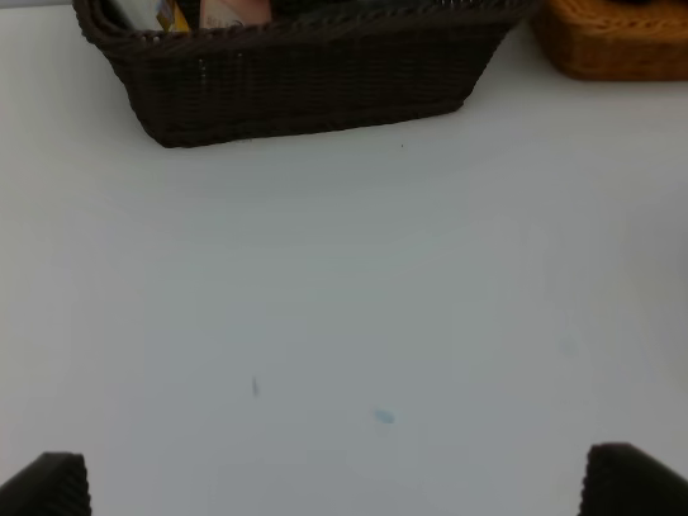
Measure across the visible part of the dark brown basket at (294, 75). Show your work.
Actual span ≈ 20.0 cm
Edges: (109, 62), (488, 62)
Span in the image = 488 - 109 = 379 px
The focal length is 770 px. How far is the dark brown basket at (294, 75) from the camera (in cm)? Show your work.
Depth = focal length * actual span / span in the image = 770 * 20.0 / 379 = 40.6 cm
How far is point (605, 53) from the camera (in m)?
0.457
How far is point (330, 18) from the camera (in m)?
0.359
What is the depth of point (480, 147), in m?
0.449
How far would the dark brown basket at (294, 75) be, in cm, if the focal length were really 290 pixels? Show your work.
Depth = focal length * actual span / span in the image = 290 * 20.0 / 379 = 15.3 cm
